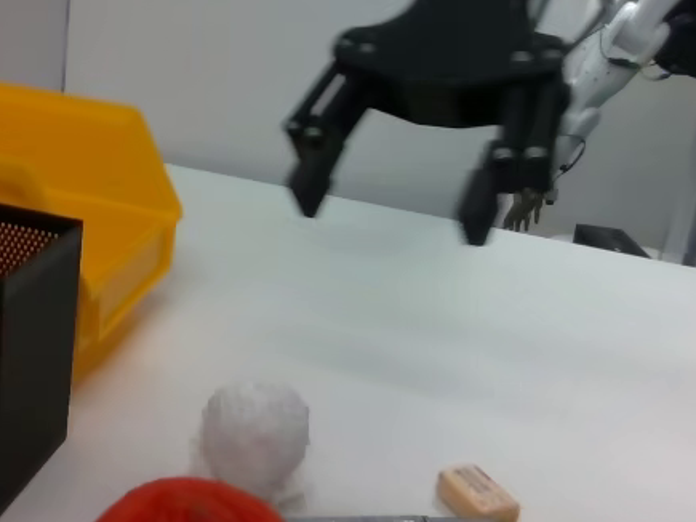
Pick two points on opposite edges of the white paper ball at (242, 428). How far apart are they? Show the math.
Actual span: about 4.8 cm
Opposite edges: (203, 412), (305, 455)
Span in pixels = sqrt((305 - 203)^2 + (455 - 412)^2) = 111 px
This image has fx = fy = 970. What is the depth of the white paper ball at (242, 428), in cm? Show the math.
Depth = focal length * actual span / span in pixels = 970 * 4.8 / 111 = 41.9 cm
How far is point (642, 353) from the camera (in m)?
0.636
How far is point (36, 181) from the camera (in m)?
0.464
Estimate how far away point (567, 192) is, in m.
2.557
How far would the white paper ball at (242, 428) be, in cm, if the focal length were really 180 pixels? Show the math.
Depth = focal length * actual span / span in pixels = 180 * 4.8 / 111 = 7.8 cm
